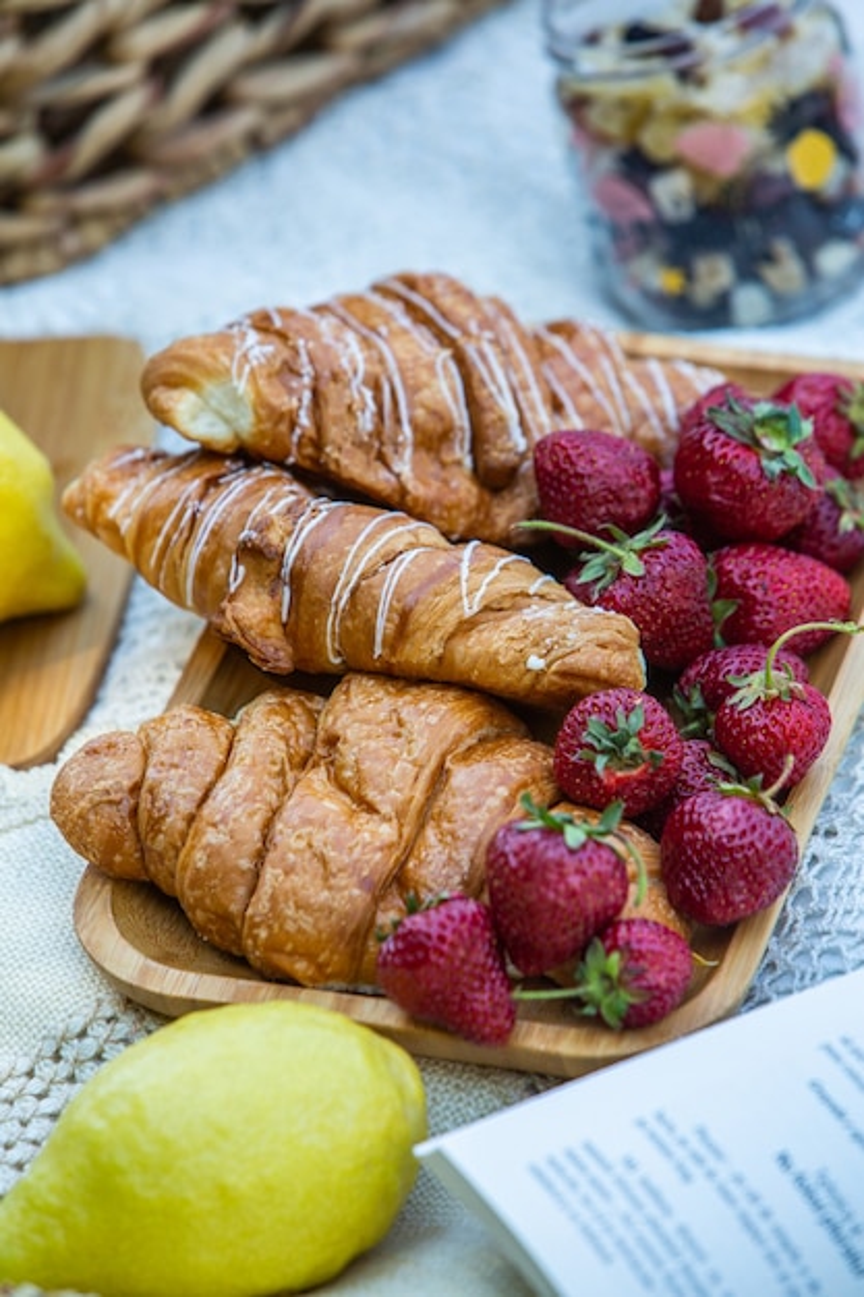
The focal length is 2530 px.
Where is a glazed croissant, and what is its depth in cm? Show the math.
Location: (347, 581)
Edges: (65, 494), (641, 676)
Span in pixels = √((641 − 65)² + (676 − 494)²) = 604 px
Actual span ≈ 14.7 cm
Distance = focal length × actual span / span in pixels = 2530 × 14.7 / 604 = 61.6 cm
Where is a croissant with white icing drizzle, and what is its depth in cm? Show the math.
Location: (415, 398)
Edges: (141, 386), (709, 386)
Span in pixels = 709 − 141 = 568 px
Actual span ≈ 14.6 cm
Distance = focal length × actual span / span in pixels = 2530 × 14.6 / 568 = 65.0 cm
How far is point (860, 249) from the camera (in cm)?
79.7
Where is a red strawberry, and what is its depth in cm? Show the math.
Location: (554, 885)
Edges: (519, 968), (610, 806)
Span in pixels = √((610 − 519)² + (968 − 806)²) = 186 px
Actual span ≈ 4.0 cm
Distance = focal length × actual span / span in pixels = 2530 × 4.0 / 186 = 54.4 cm
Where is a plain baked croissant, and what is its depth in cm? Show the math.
Location: (318, 817)
Edges: (56, 823), (647, 836)
Span in pixels = √((647 − 56)² + (836 − 823)²) = 591 px
Actual span ≈ 13.5 cm
Distance = focal length × actual span / span in pixels = 2530 × 13.5 / 591 = 57.8 cm
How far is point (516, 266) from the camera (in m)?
0.85
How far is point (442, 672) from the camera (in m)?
0.60
